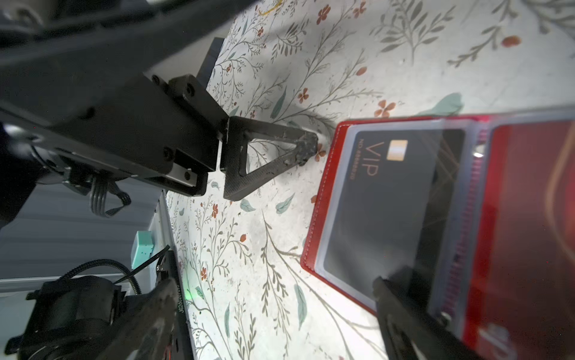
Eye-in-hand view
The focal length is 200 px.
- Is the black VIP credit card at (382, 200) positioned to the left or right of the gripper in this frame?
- right
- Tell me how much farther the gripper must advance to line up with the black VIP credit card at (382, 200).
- 2.8 cm
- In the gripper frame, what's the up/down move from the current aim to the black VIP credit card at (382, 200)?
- up 3.0 cm
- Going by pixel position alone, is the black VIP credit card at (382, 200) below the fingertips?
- no
